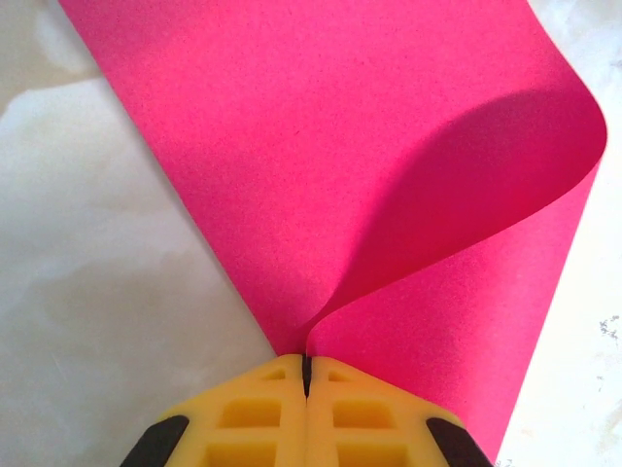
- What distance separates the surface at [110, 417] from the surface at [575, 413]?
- approximately 138 millimeters
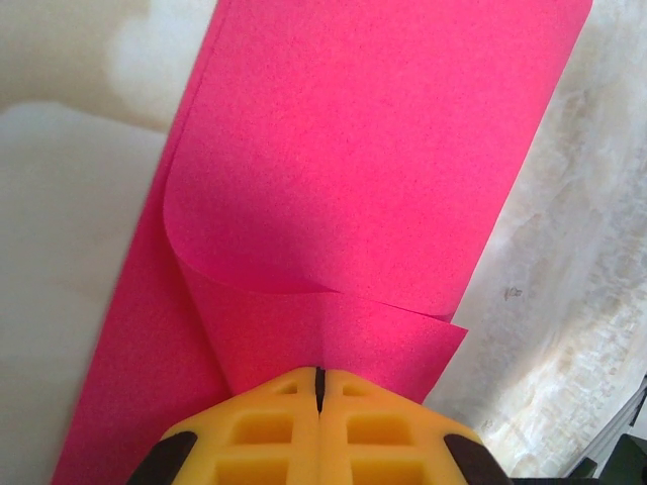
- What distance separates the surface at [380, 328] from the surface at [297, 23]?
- approximately 73 millimeters
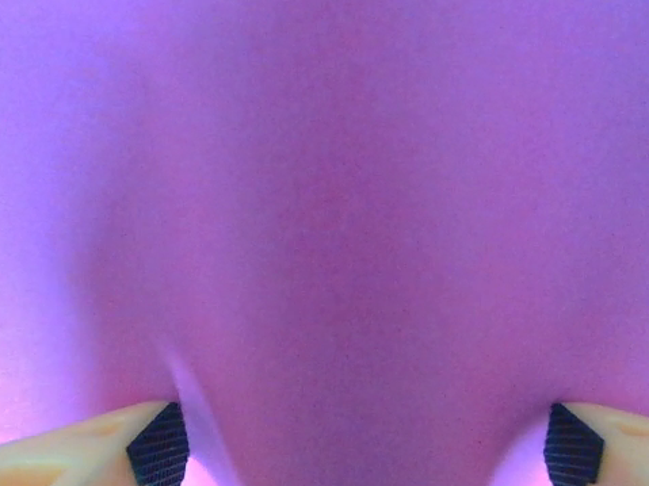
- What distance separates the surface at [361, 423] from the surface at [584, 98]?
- approximately 63 millimeters
